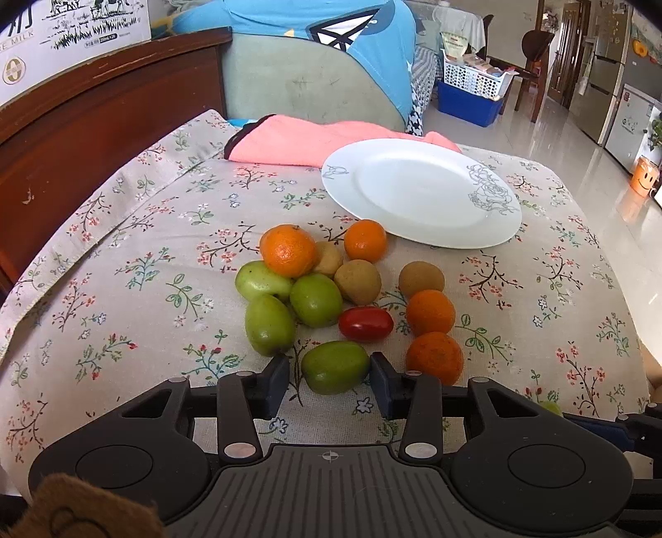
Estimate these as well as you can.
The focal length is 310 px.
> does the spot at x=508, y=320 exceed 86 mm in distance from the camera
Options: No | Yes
Yes
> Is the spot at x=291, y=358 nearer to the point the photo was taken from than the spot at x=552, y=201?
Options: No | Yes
Yes
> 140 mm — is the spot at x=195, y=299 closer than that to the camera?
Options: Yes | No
No
